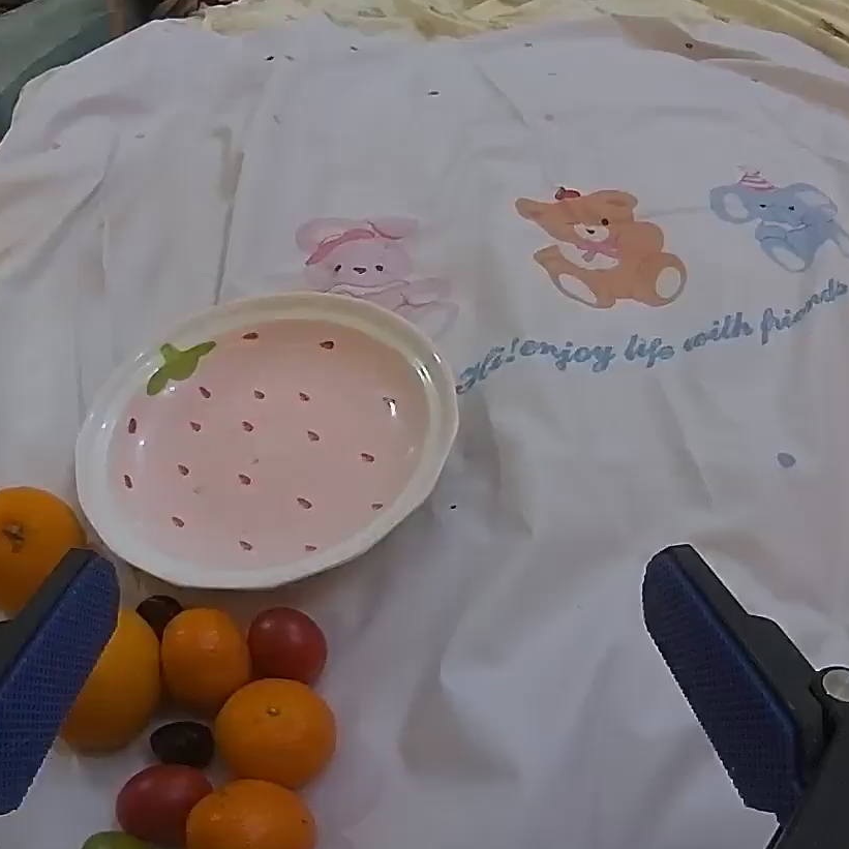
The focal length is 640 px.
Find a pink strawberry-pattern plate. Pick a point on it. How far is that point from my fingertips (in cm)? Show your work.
Where the fingertips would meet: pixel (389, 548), depth ≈ 12.9 cm
Pink strawberry-pattern plate: pixel (278, 432), depth ≈ 34.2 cm
Ahead = object depth - fingertip depth = 34.2 - 12.9 = 21.3 cm
Right of the fingertips ≈ -5.8 cm
Down from the fingertips ≈ -0.4 cm
Distance = sqrt(ahead^2 + right^2 + down^2) = sqrt(21.3^2 + (-5.8)^2 + (-0.4)^2) = 22.1 cm
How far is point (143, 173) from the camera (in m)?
0.557
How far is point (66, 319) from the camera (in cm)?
40.7
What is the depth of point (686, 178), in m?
0.460
